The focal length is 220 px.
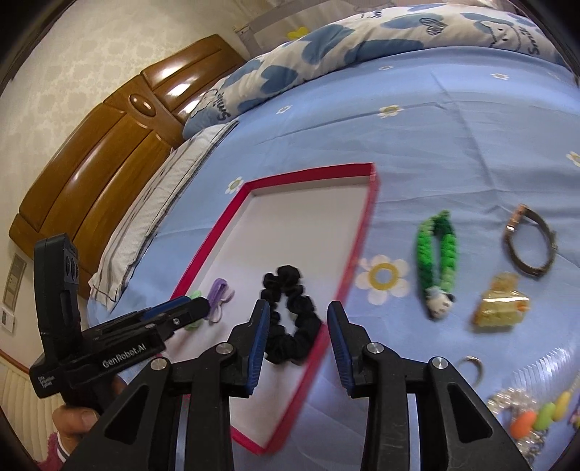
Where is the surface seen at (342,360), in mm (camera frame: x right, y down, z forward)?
(19, 45, 81)

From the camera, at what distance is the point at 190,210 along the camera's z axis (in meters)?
0.47

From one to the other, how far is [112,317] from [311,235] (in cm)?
53.6

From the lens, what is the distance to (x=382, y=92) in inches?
13.83

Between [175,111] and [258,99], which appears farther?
[175,111]

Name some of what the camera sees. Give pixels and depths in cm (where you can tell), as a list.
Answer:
- bead bracelet (514, 400)
- purple hair tie (219, 290)
- pillow (156, 202): 55.4 cm
- red-rimmed white tray (308, 173): 27.8 cm
- ring (471, 366)
- green braided strap (437, 253): 15.7 cm

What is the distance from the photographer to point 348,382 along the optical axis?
6.9 centimetres

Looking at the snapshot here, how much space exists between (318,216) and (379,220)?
0.07 meters

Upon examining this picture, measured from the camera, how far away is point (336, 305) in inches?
4.52

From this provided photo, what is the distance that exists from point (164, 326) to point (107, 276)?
554 millimetres

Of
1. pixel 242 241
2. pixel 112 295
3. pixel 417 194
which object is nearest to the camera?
pixel 417 194

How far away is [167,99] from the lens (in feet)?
2.77

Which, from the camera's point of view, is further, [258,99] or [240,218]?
[258,99]

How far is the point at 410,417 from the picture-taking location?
0.10 metres

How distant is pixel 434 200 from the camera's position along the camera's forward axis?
0.604 feet

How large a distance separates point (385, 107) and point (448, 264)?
32.3cm

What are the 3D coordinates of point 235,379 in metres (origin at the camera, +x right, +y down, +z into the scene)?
(-0.021, 0.046, 0.067)

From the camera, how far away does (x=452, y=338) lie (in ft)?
0.38
